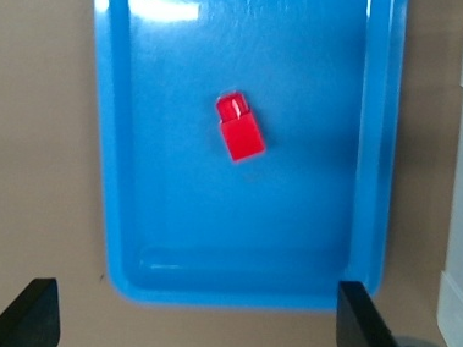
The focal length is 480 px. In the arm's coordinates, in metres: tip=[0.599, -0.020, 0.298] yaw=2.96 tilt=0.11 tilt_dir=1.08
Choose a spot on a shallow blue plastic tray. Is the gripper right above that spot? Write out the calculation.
Shallow blue plastic tray: at (298, 29)
Spot straight below the gripper: (225, 143)
Gap right in the image ≈ 0.067 m
Gap up in the image ≈ 0.098 m
Image right, in the arm's axes = (cos(yaw), sin(yaw)) = (cos(2.96), sin(2.96)) = (-0.984, 0.181)
Image up, in the arm's axes = (-sin(yaw), cos(yaw)) = (-0.181, -0.984)
Move = gap right × image right + gap up × image up = 0.067 × (-0.984, 0.181) + 0.098 × (-0.181, -0.984) = (-0.084, -0.084) m
Target = tip + move = (0.599, -0.020) + (-0.084, -0.084) = (0.515, -0.104) m
Distance to move = √((-0.084)² + (-0.084)²) = 0.119 m
Lined up (within 0.02 m)? 0.119 ≥ 0.02, so no
